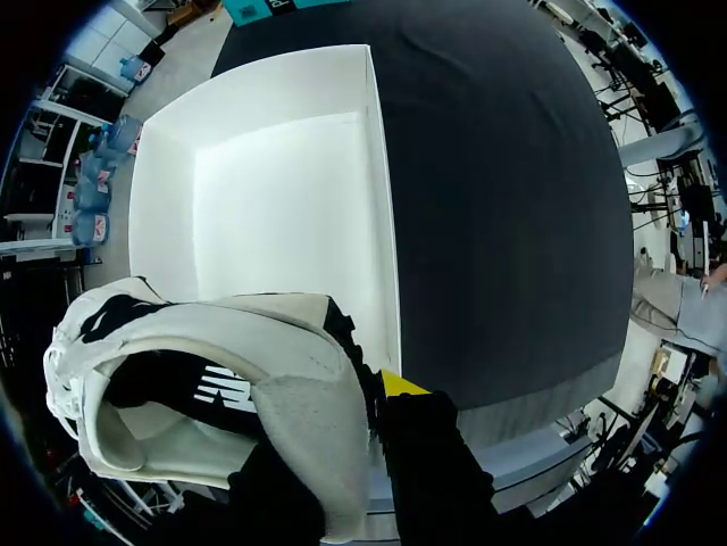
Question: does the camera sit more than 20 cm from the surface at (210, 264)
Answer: yes

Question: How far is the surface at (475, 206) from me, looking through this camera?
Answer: The camera is separated from the surface at (475, 206) by 30.8 cm.

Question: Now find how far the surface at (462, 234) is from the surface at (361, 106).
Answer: The direct distance between the surface at (361, 106) and the surface at (462, 234) works out to 23.7 cm.

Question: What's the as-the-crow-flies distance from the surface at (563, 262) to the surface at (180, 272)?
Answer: Going straight from the surface at (563, 262) to the surface at (180, 272) covers 63.4 cm.

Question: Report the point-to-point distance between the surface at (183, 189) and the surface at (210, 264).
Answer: The direct distance between the surface at (183, 189) and the surface at (210, 264) works out to 13.4 cm.

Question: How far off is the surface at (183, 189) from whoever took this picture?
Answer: From the viewpoint of this photo, the surface at (183, 189) is 28.5 cm away.

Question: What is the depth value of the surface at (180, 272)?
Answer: Seen from the camera, the surface at (180, 272) lies at a depth of 29.1 cm.

